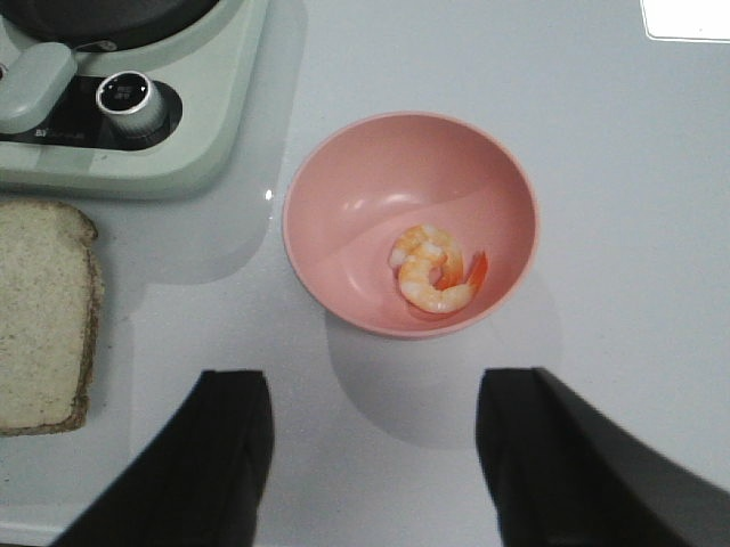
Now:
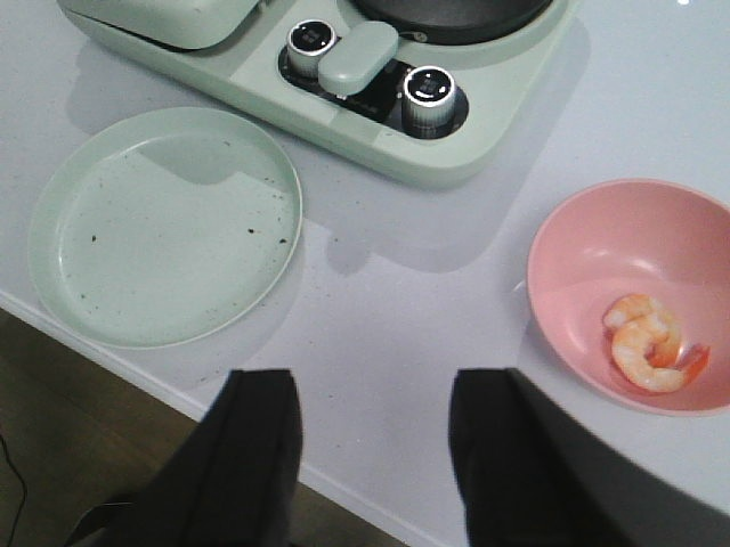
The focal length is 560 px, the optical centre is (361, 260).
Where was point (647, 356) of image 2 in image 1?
[434, 281]
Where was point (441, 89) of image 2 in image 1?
[139, 91]
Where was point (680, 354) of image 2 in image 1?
[465, 268]
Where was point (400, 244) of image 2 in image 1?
[175, 264]
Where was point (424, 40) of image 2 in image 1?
[115, 48]
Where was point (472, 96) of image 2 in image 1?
[181, 89]
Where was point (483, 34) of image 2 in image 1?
[172, 24]
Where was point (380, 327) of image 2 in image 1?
[178, 358]
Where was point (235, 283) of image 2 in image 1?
[0, 375]
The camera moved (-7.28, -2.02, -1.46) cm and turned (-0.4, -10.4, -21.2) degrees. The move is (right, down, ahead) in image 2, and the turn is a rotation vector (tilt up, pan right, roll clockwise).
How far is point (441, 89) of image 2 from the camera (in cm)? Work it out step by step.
Same point in image 1: (139, 91)
Lens distortion: small
Without the rotation = (139, 91) rotated by (0.4, 10.4, 21.2) degrees = (319, 46)
Shift in x = 319 − 441 = -122 px
Pixels from centre = 319 − 361 = -42 px
Depth = (focal length × move right − pixels from centre × move ahead) / shift = (560 × (-7.28) − (-42) × (-1.46)) / (-122) = (-4076.8 − 61.32) / (-122) = -4138.12 / (-122) = 33.9 cm
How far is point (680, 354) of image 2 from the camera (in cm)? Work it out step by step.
Same point in image 1: (465, 268)
Lens distortion: small
Without the rotation = (465, 268) rotated by (0.4, 10.4, 21.2) degrees = (563, 323)
Shift in x = 563 − 680 = -117 px
Pixels from centre = 563 − 361 = 202 px
Depth = (focal length × move right − pixels from centre × move ahead) / shift = (560 × (-7.28) − 202 × (-1.46)) / (-117) = (-4076.8 − (-294.92)) / (-117) = -3781.88 / (-117) = 32.3 cm
